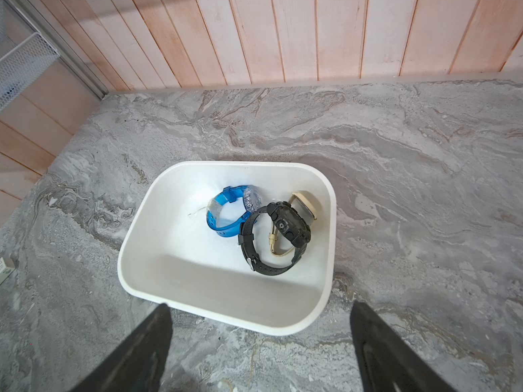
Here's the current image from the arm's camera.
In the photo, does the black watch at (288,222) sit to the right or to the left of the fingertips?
right
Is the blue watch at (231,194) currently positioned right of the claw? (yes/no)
No
